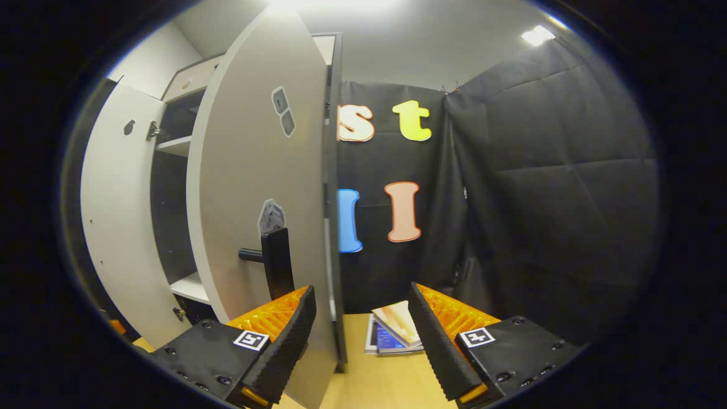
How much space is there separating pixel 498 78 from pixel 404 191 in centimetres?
76.9

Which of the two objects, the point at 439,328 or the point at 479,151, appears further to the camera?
the point at 479,151

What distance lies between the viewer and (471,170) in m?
0.83

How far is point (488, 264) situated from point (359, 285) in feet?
1.97

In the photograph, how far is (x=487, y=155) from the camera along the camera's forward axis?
0.70 m

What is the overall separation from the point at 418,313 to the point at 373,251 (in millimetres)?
754

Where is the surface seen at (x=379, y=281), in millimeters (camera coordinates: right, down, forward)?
(77, 407, 863)

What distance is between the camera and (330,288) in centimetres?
32.4

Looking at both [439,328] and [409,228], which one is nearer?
[439,328]

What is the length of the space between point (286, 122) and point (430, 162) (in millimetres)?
870

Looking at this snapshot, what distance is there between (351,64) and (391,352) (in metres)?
1.55

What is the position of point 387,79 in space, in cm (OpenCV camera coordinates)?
(14.7, -83.2, 94.9)

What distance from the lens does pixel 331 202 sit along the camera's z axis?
0.32 metres

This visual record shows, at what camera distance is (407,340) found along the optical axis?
48.1cm

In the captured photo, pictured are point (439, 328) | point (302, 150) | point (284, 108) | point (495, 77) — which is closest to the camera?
point (439, 328)

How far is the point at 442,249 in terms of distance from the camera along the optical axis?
3.037 ft

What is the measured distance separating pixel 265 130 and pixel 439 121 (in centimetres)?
105.6

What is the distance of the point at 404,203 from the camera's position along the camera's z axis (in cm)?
89.6

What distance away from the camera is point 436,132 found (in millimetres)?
959

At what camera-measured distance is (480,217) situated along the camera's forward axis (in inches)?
31.14

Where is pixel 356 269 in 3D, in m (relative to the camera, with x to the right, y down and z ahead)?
(-0.029, 0.323, 0.827)

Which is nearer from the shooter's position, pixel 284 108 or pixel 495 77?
pixel 284 108

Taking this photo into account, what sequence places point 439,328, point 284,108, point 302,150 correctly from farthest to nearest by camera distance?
point 302,150, point 284,108, point 439,328
